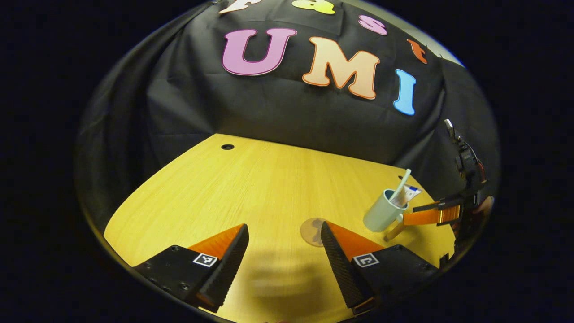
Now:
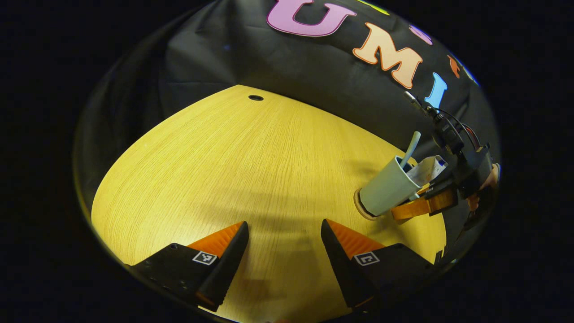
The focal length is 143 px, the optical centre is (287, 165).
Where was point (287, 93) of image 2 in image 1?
[257, 135]
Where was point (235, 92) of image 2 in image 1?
[211, 143]
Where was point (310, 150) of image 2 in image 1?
[265, 189]
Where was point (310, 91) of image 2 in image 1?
[276, 130]
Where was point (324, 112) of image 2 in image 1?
[293, 147]
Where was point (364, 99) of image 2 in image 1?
[329, 125]
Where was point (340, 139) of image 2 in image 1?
[302, 172]
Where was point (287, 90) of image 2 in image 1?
[256, 133]
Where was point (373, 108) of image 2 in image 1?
[340, 131]
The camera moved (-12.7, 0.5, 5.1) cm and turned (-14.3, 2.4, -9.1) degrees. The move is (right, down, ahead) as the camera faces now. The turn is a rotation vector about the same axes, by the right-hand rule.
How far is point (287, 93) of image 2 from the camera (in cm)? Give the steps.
In image 1: (257, 135)
Lens distortion: too large to triangulate
Depth by eye ≈ 51.7 cm
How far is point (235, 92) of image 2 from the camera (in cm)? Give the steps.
In image 1: (211, 143)
Lens distortion: too large to triangulate
Depth by eye ≈ 43.0 cm
